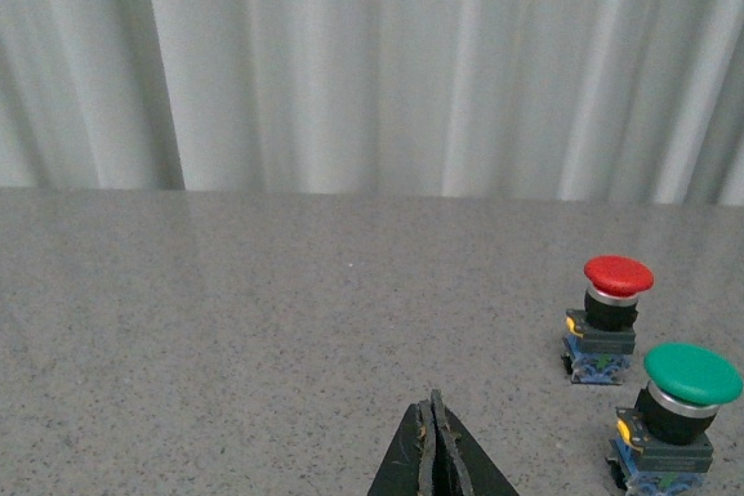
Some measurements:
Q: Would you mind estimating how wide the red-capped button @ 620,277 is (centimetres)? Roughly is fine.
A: 4
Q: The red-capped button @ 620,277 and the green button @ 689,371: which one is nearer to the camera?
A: green button
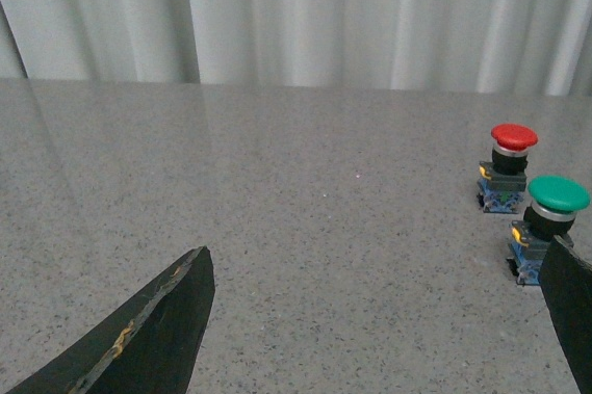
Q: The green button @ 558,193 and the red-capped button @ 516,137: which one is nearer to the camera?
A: green button
